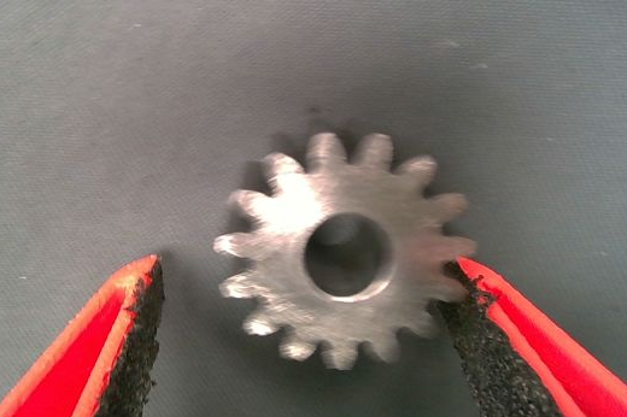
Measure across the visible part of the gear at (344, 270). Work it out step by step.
Actual size: about 4.3 cm
Edge pixels: (344, 150), (344, 368)
Size in pixels = 368 - 150 = 218 px
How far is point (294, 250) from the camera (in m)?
0.079
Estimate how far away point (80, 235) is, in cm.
10.4
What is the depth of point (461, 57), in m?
0.097
